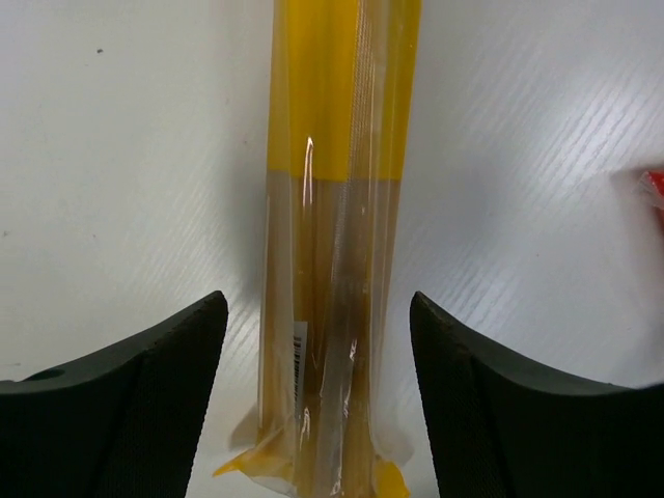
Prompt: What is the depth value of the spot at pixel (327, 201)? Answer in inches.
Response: approx. 6.1 in

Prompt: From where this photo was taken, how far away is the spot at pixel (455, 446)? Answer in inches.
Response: approx. 3.6 in

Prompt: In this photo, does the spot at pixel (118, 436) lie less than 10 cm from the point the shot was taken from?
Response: yes

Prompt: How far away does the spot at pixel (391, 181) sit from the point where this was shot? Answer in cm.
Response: approx. 17.0 cm

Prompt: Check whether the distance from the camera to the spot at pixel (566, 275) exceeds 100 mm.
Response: yes

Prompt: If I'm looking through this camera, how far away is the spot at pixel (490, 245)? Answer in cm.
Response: approx. 17.8 cm

